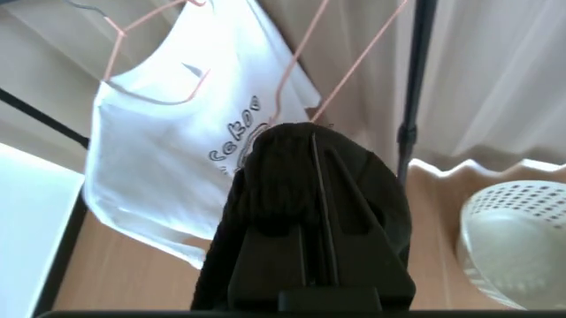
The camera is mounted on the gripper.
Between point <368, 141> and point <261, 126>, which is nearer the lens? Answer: Point <261, 126> is closer to the camera.
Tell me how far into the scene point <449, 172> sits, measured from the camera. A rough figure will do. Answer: Depth: 126 cm.
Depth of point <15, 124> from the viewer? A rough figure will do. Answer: Close to 120 cm.
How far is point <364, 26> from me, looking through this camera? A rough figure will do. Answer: That's 61 cm.
